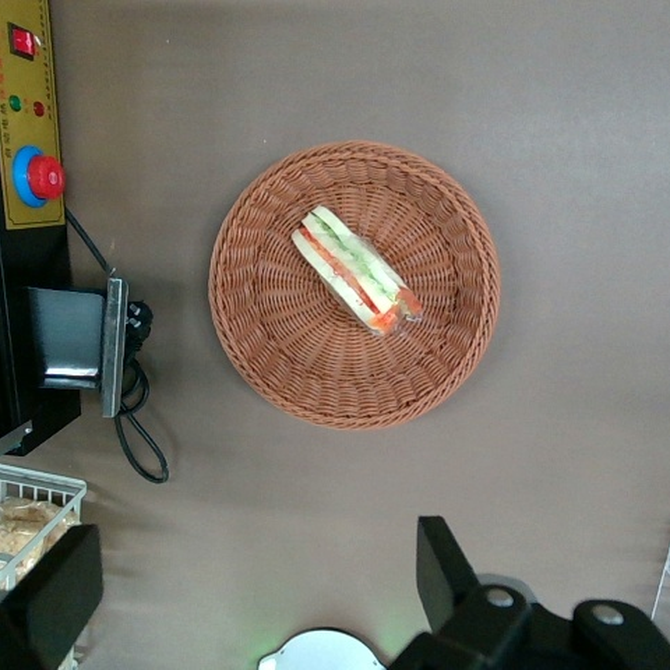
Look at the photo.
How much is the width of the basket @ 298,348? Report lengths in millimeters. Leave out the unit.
290
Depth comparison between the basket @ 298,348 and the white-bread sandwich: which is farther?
basket
